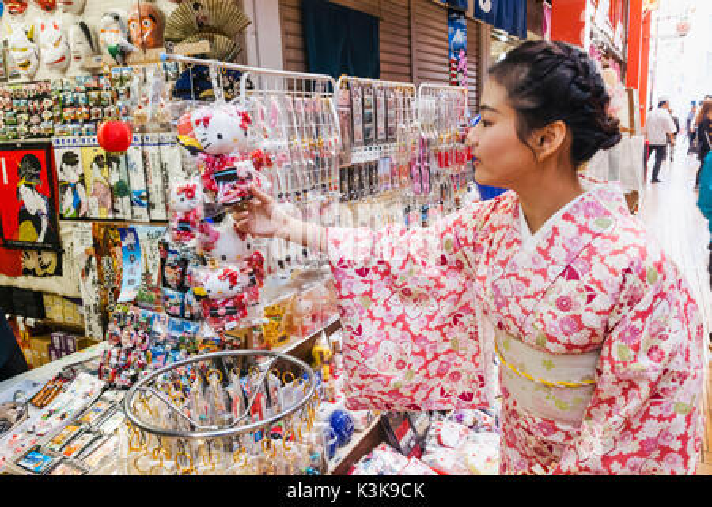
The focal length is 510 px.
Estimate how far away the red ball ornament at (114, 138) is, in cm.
178.3
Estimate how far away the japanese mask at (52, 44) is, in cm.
315.0
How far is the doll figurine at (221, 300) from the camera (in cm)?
151.8
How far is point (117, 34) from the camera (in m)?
2.803
